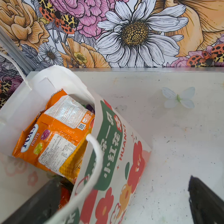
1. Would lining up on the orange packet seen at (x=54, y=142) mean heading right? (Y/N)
N
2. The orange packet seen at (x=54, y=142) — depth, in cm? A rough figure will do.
approx. 24 centimeters
